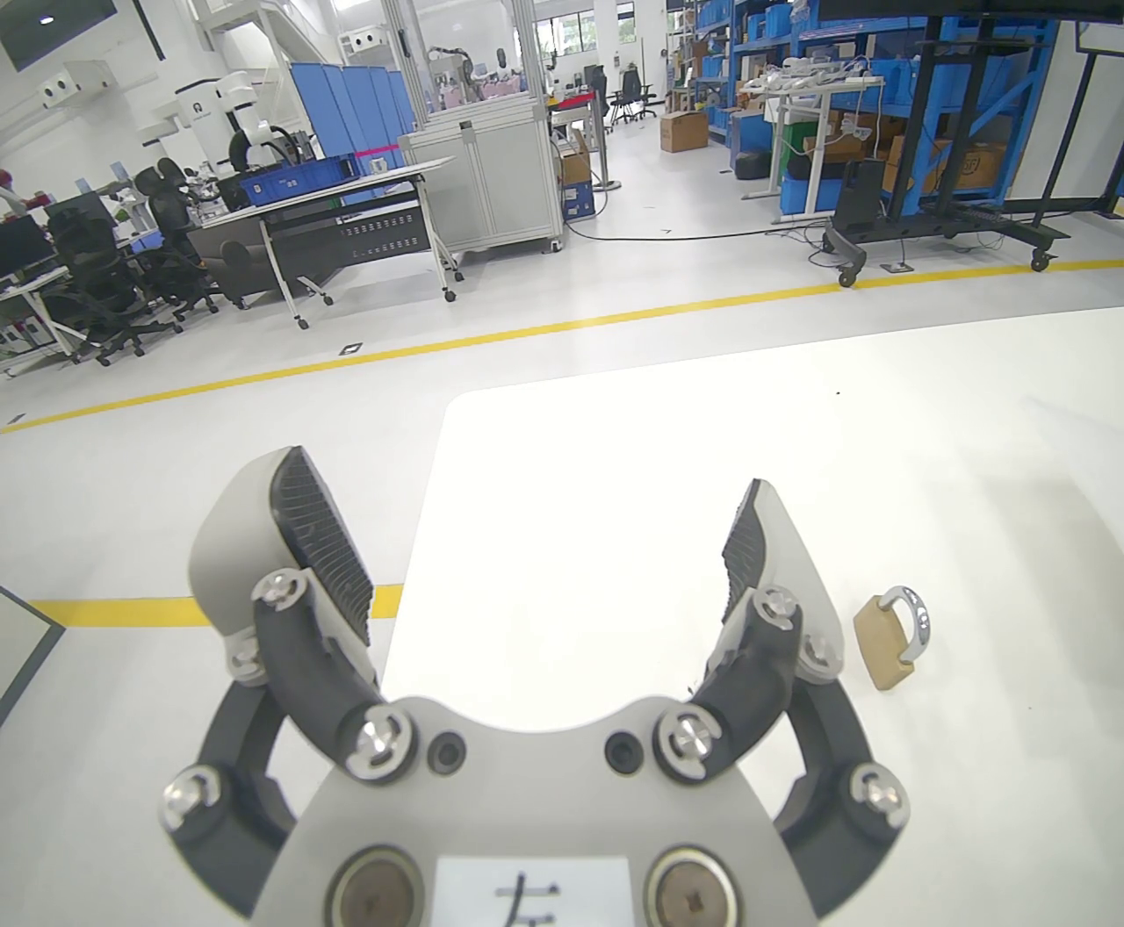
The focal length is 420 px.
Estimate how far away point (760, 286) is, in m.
2.12
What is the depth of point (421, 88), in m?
2.42
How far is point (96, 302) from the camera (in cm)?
302.3
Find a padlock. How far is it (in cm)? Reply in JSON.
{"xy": [883, 648], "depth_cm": 22.9}
